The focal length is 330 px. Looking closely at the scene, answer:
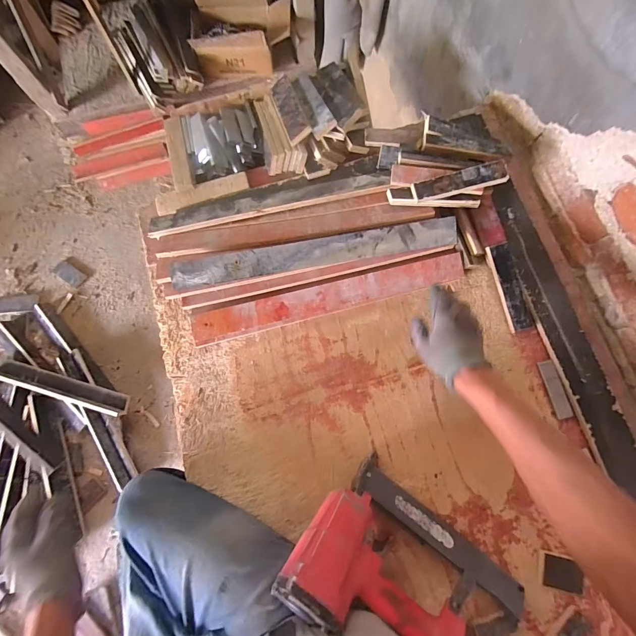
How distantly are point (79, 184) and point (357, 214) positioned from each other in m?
1.477

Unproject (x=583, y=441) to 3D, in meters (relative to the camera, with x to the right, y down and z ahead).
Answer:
(0.468, 0.219, 0.587)

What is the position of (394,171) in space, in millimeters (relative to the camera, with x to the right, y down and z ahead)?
(141, -269, 611)

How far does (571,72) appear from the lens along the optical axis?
558 millimetres

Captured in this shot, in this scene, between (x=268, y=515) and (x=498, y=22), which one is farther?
(x=498, y=22)

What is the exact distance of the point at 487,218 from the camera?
0.648 m

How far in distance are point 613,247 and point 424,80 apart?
2.283 feet

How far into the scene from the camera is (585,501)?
314 mm

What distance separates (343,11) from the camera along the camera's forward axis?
1070mm

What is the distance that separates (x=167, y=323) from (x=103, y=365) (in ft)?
2.814

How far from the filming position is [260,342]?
2.062 ft

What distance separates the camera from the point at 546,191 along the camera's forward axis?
69.8cm

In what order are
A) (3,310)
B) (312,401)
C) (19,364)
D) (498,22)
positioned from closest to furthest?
(312,401), (498,22), (19,364), (3,310)

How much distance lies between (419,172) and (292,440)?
1.744 ft

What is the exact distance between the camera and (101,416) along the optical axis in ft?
3.958

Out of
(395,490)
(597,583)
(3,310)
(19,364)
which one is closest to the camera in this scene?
(597,583)

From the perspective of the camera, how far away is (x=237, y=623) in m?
0.441

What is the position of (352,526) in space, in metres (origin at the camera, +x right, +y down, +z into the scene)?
(0.048, 0.296, 0.471)

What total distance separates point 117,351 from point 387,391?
1166 millimetres

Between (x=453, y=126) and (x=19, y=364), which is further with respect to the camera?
(x=19, y=364)

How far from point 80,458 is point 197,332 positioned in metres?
1.025

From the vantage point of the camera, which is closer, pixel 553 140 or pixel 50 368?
pixel 553 140

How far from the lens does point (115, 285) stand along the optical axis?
1.372m
